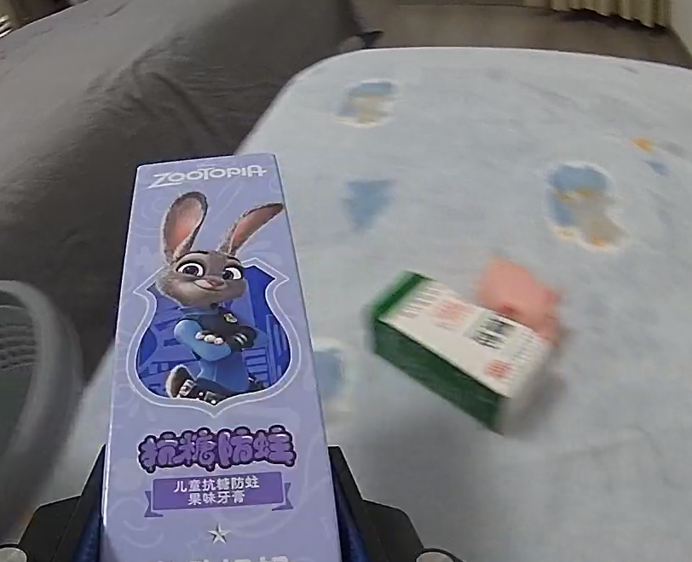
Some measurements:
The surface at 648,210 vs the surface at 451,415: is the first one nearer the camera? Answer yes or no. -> no
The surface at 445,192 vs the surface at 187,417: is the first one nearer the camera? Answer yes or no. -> no
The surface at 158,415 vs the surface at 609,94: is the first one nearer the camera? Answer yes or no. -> yes
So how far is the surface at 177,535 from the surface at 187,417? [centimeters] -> 2.4 centimetres
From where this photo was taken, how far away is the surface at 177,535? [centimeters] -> 8.2 centimetres
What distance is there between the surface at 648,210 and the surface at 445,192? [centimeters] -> 14.1 centimetres
